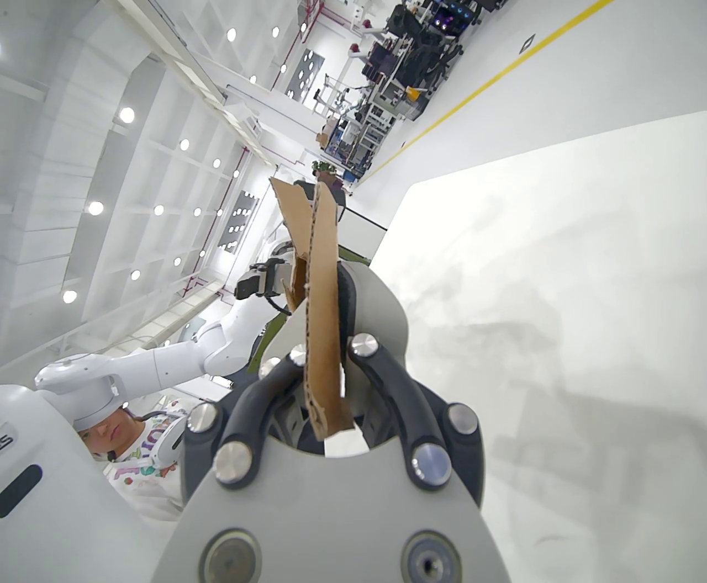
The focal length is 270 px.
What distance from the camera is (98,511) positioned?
305mm

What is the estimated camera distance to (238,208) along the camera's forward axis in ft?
19.578

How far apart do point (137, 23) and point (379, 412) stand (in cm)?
415.1

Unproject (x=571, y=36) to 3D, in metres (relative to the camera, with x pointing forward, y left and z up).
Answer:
(1.287, -1.211, 1.289)

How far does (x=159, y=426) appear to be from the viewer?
2.494 feet

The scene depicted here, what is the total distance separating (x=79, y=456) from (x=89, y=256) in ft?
17.343

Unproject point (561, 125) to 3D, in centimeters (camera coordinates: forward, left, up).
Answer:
(112.5, -95.2, 66.7)

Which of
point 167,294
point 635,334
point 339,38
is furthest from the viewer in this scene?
point 167,294

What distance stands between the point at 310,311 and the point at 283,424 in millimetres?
34

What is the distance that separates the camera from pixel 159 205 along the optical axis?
4698 millimetres

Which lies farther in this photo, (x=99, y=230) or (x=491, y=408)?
(x=99, y=230)

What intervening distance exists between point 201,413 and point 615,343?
8.96 inches

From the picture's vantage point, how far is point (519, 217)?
28.9 cm

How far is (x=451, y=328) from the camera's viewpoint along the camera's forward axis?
12.63 inches

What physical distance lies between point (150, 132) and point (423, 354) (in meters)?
5.096

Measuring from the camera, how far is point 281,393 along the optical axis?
7.5 centimetres

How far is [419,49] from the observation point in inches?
101.82

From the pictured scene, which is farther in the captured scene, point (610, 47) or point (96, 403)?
point (610, 47)

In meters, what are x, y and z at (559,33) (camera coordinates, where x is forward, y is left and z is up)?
(1.403, -1.234, 1.410)

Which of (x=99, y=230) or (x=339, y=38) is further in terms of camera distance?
(x=339, y=38)

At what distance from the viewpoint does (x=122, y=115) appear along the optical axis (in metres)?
3.277

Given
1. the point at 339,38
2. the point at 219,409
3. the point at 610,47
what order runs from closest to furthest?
the point at 219,409 → the point at 610,47 → the point at 339,38

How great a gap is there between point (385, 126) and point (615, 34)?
9.132ft
